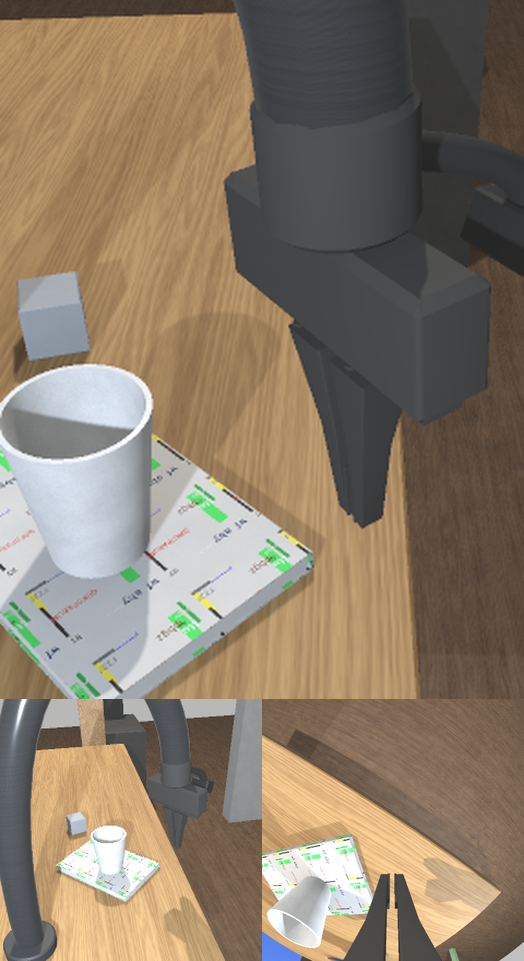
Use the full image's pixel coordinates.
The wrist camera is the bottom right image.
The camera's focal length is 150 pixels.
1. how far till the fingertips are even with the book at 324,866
7.0cm
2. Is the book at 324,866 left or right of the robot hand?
left
